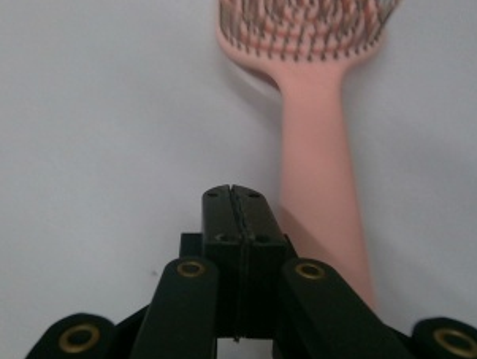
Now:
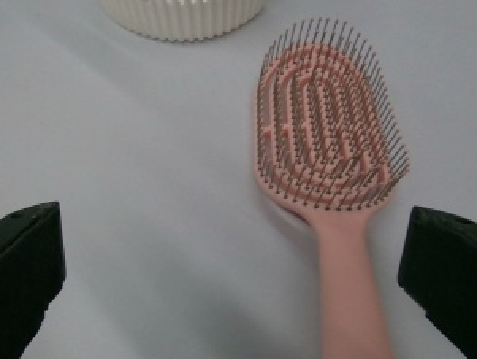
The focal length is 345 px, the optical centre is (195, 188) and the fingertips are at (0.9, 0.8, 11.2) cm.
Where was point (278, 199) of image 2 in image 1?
[240, 57]
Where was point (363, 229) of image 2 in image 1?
[339, 81]
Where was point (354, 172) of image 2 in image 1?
[335, 18]
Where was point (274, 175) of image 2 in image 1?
[238, 30]
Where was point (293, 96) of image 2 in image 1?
out of view
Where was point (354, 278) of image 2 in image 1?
[321, 135]
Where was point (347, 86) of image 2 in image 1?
out of view
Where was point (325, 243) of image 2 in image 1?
[291, 98]
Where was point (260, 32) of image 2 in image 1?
out of view
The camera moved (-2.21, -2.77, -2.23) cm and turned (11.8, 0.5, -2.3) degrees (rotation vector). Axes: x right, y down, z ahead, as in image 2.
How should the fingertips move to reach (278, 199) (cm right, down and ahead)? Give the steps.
Same point in image 1: (240, 57)
Lens distortion: small
With the camera's turn undone = (240, 57) rotated by (-11.8, -0.5, 2.3) degrees = (238, 135)
Disparity in y = 135 − 199 = -64 px
Pixels from centre = 135 − 188 = -53 px
Depth = (focal length × move down − pixels from centre × move ahead) / disparity = (345 × (-2.77) − (-53) × (-2.23)) / (-64) = (-955.65 − 118.19) / (-64) = -1073.84 / (-64) = 16.8 cm
Right of the camera = (x − centre x) × depth / focal length = (278 − 195) × 16.8 / 345 = 4.0 cm
Down from the camera = (y − centre y) × depth / focal length = (199 − 188) × 16.8 / 345 = 0.5 cm
From the fingertips = (right, down, depth) − fingertips = (4.0, 0.5, 16.8) − (0.9, 0.8, 11.2) = (3.1, -0.3, 5.6) cm
Would closing now pinch that exact spot? no
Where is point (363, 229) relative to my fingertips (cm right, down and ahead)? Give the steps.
Same point in image 1: (339, 81)
Lens distortion: small
With the camera's turn undone = (339, 81) rotated by (-11.8, -0.5, 2.3) degrees = (333, 161)
Disparity in y = 161 − 229 = -68 px
Pixels from centre = 161 − 188 = -27 px
Depth = (focal length × move down − pixels from centre × move ahead) / disparity = (345 × (-2.77) − (-27) × (-2.23)) / (-68) = (-955.65 − 60.21) / (-68) = -1015.86 / (-68) = 14.9 cm
Right of the camera = (x − centre x) × depth / focal length = (363 − 195) × 14.9 / 345 = 7.3 cm
Down from the camera = (y − centre y) × depth / focal length = (229 − 188) × 14.9 / 345 = 1.8 cm
From the fingertips = (right, down, depth) − fingertips = (7.3, 1.8, 14.9) − (0.9, 0.8, 11.2) = (6.4, 1.0, 3.7) cm
Would closing now pinch that exact spot? no
